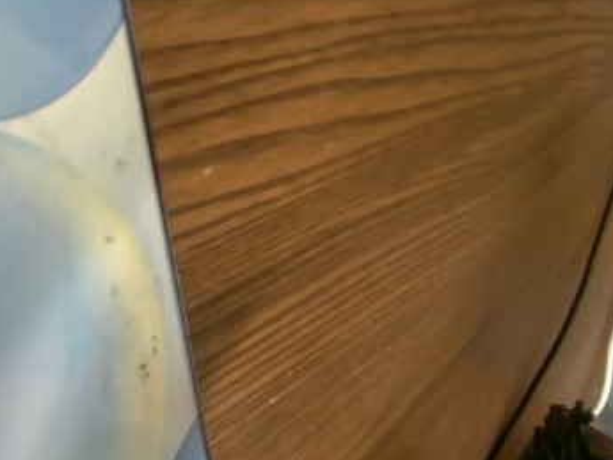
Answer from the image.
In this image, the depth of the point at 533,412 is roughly 0.435 m.
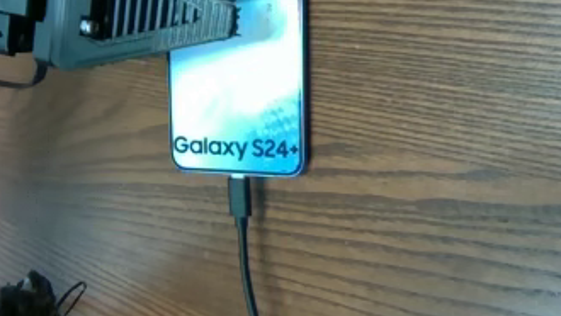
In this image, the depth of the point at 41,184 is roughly 0.462 m.
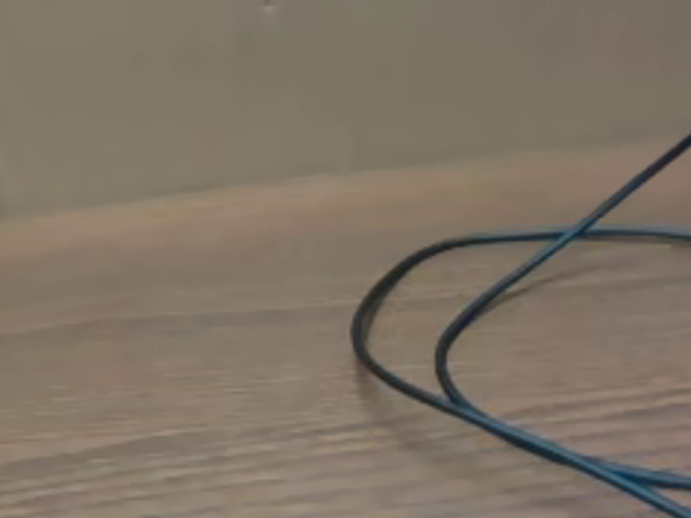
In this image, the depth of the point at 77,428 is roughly 0.416 m.
